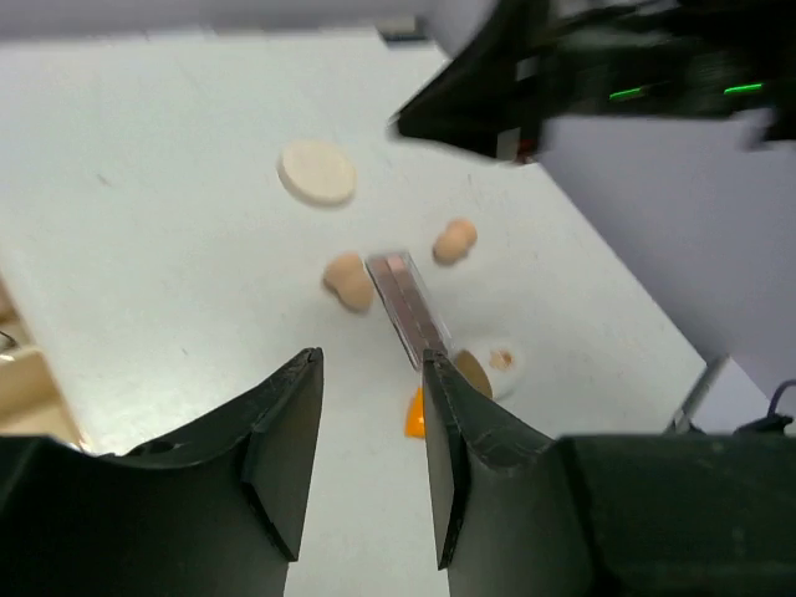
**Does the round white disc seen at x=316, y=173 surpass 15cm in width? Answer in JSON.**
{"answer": false}

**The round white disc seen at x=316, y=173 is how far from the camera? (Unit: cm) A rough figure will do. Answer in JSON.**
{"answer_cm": 53}

